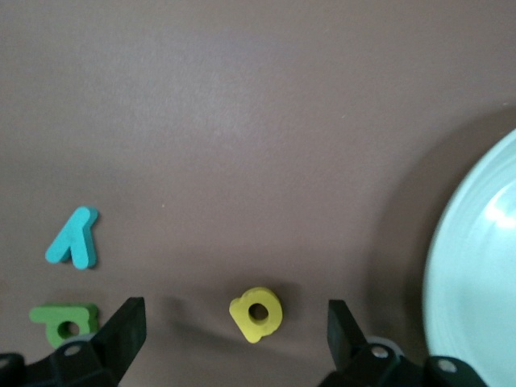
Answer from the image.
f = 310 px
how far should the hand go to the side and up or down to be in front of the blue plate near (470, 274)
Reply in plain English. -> Translate 11.9 cm right and 1.9 cm up.
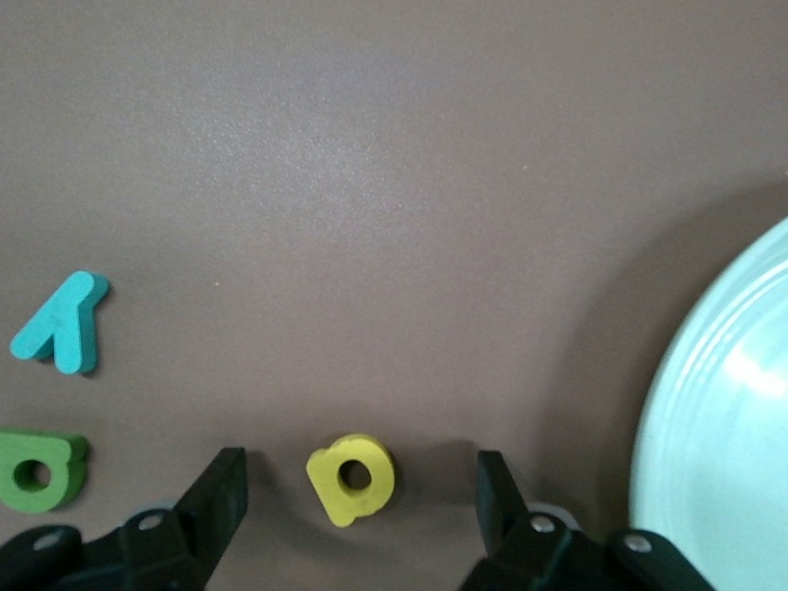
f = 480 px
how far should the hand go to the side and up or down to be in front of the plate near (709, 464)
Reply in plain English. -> Translate 10.7 cm right and 1.0 cm up.
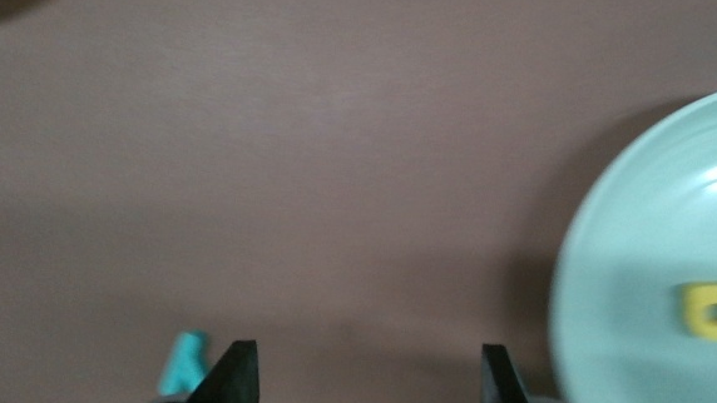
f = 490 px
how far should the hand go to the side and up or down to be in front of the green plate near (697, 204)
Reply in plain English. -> Translate 14.2 cm right and 4.6 cm up.
